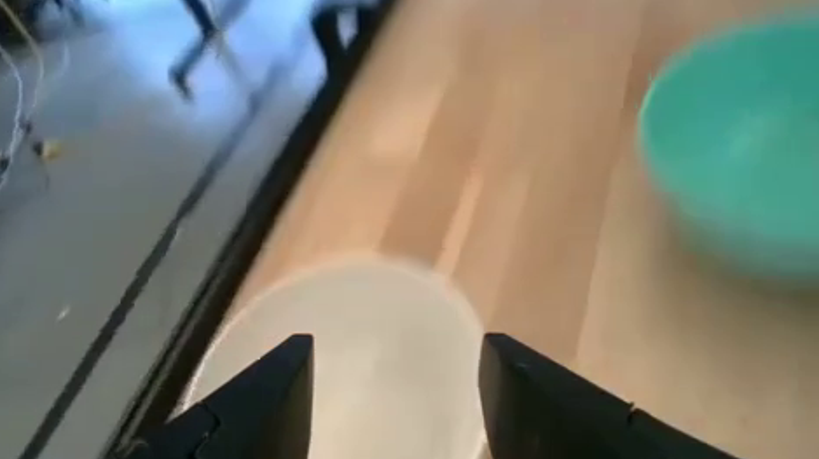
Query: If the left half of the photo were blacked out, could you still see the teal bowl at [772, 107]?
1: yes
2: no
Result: 1
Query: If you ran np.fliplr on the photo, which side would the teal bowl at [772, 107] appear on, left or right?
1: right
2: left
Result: 2
